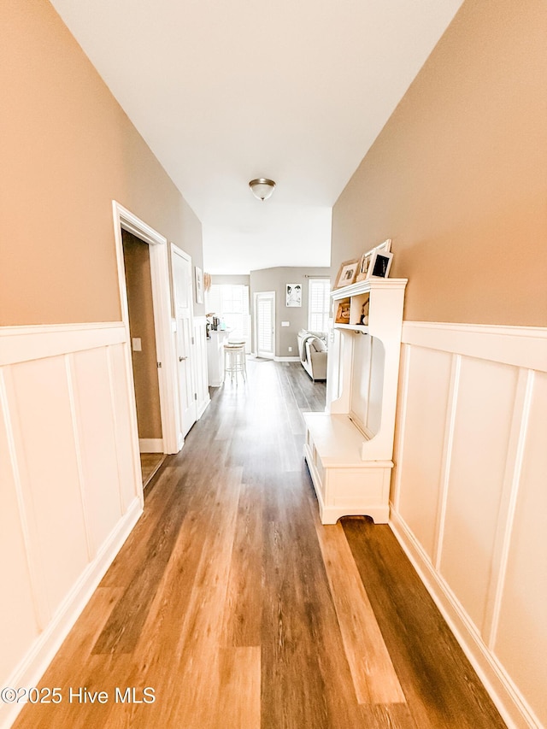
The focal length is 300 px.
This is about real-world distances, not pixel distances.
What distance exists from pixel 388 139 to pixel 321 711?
9.44 feet

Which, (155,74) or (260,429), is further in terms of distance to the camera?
(260,429)

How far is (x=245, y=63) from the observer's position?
4.97 feet

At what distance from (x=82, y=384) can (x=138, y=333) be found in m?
1.44

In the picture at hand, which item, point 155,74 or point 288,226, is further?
point 288,226

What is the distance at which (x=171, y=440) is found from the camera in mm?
2922

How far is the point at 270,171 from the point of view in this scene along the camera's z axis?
104 inches

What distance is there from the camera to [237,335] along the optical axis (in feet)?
33.1

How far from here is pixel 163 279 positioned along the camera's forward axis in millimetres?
2605

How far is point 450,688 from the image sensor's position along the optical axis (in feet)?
3.47

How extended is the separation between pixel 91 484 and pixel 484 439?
1798mm

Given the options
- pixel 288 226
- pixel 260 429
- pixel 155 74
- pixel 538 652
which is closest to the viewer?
pixel 538 652

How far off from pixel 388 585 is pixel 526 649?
64 cm

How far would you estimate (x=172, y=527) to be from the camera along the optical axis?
1917 millimetres

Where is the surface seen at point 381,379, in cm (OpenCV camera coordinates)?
(73, 10, 199)

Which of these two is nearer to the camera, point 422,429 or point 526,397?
point 526,397

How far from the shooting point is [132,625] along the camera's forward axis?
130cm

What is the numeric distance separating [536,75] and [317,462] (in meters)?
2.11

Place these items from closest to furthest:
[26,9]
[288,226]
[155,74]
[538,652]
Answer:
[538,652] < [26,9] < [155,74] < [288,226]

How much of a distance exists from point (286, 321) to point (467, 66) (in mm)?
7551

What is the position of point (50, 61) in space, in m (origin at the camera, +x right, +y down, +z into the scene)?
(-0.92, -1.25, 1.22)

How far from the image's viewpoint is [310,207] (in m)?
3.61

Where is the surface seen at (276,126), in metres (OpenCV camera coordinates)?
(0.02, -1.62, 2.01)
